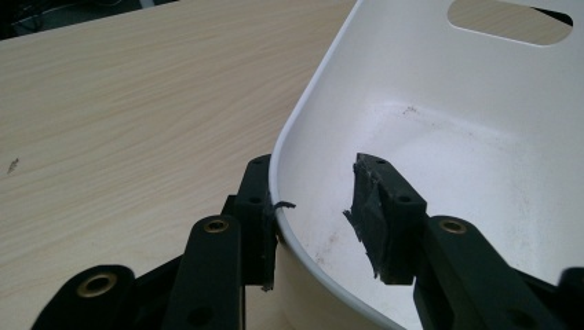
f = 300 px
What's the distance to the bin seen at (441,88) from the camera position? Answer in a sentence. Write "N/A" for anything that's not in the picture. Relative to the camera, the bin seen at (441,88) sits at a depth of 28.0 cm.
